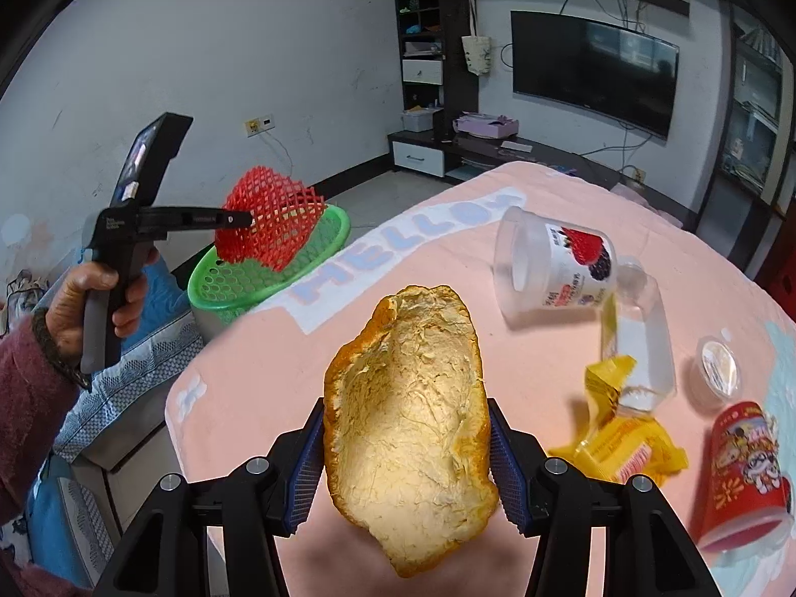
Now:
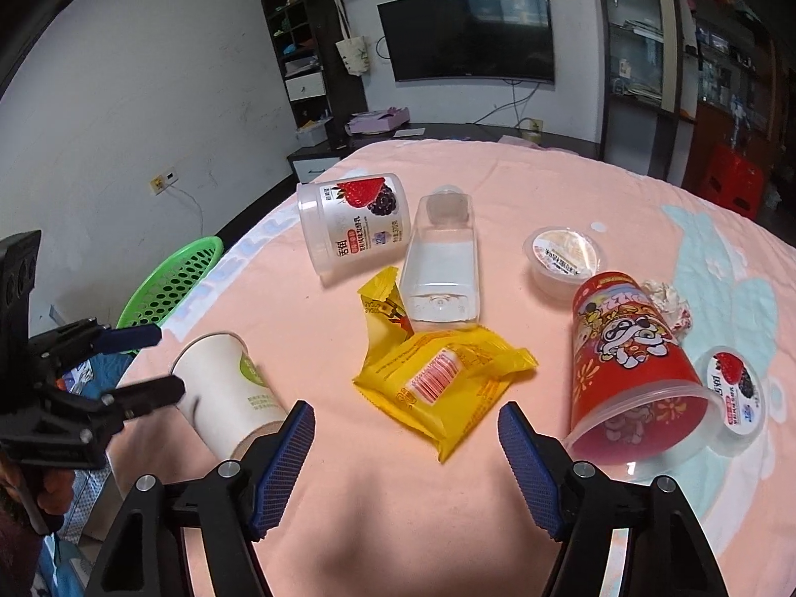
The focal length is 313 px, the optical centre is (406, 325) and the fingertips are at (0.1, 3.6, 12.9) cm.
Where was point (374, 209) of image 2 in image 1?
[592, 271]
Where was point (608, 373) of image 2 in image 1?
[749, 493]
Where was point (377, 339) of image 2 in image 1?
[592, 419]
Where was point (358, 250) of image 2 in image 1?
[561, 305]
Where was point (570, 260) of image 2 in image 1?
[720, 375]
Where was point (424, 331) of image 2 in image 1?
[620, 416]
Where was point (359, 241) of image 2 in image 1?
[568, 297]
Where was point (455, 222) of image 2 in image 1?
[629, 296]
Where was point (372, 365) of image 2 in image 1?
[586, 447]
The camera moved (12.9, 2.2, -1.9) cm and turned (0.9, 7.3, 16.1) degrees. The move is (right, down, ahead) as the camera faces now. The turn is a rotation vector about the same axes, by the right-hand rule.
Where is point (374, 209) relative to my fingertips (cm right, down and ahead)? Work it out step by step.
Same point in image 1: (592, 271)
Lens distortion: too large to triangulate
Depth by eye ≈ 24.8 cm
Right of the camera ≈ -2.7 cm
Down from the camera ≈ -9.6 cm
Offset = (right, down, depth) - fingertips = (-2.7, -9.6, 24.8) - (0.1, 3.6, 12.9) = (-2.8, -13.2, 11.9) cm
Between the fingers? no
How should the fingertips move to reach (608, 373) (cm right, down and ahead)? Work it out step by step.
Same point in image 1: (749, 493)
Lens distortion: too large to triangulate
Depth by eye ≈ 11.8 cm
Right of the camera ≈ 9.1 cm
Down from the camera ≈ 2.2 cm
Offset = (right, down, depth) - fingertips = (9.1, 2.2, 11.8) - (0.1, 3.6, 12.9) = (9.0, -1.4, -1.1) cm
Between the fingers? no
